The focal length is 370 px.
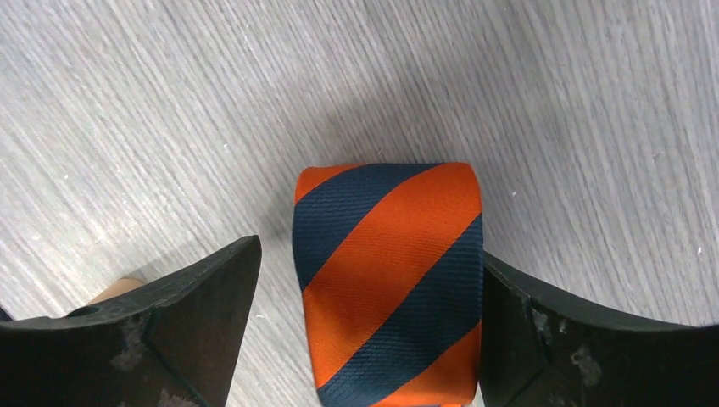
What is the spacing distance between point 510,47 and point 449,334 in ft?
0.32

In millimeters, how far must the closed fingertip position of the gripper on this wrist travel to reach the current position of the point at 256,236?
40

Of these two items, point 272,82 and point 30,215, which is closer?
point 272,82

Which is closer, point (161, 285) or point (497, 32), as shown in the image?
point (161, 285)

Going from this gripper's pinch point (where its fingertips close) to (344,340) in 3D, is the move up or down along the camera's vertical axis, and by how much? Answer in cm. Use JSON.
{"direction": "down", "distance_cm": 2.3}

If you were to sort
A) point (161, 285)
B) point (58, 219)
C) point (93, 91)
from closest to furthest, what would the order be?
point (161, 285) → point (93, 91) → point (58, 219)

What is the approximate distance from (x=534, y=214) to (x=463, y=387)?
0.243ft

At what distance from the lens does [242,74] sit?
0.14 metres

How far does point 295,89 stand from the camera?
0.14 meters

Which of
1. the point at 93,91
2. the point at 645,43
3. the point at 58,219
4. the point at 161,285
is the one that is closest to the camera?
the point at 161,285

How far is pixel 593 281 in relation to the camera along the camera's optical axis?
0.505ft

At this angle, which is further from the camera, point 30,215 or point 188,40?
point 30,215

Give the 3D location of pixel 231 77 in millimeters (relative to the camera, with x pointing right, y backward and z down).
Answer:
(-49, -137, -48)

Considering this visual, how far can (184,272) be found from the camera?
0.339ft

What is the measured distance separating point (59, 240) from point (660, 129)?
256 millimetres

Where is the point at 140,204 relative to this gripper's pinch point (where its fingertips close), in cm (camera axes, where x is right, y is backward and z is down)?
(-9.4, -1.0, -1.7)

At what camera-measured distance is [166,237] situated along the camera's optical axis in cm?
16.4

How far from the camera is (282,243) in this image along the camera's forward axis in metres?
0.16

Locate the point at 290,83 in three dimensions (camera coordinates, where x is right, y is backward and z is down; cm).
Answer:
(-2.6, -13.6, -4.5)

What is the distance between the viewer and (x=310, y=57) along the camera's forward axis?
0.433ft

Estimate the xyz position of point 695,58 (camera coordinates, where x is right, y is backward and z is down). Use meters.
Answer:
(0.112, -0.122, -0.049)

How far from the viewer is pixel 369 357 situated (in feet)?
0.35

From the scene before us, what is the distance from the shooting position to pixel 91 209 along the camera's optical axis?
162 mm

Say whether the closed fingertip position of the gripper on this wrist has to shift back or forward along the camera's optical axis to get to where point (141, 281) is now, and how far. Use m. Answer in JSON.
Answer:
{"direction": "forward", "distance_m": 0.024}

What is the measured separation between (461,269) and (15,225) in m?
0.20

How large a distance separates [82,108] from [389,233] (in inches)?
5.37
